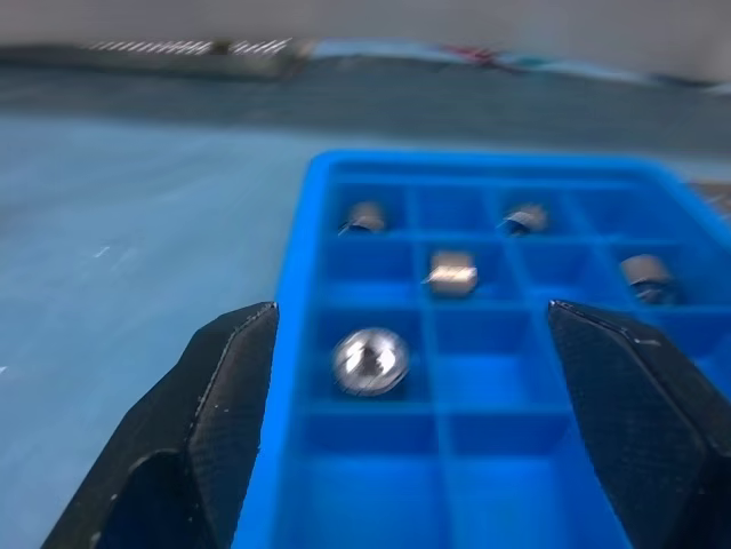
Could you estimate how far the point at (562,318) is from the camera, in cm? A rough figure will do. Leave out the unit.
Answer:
10
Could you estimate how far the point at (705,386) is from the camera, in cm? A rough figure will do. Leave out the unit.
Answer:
7
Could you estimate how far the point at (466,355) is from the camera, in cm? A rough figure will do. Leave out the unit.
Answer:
22
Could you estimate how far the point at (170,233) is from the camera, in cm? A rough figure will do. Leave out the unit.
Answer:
31
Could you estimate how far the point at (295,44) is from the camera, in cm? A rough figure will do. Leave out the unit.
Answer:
62
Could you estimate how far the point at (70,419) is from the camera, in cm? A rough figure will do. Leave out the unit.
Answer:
19
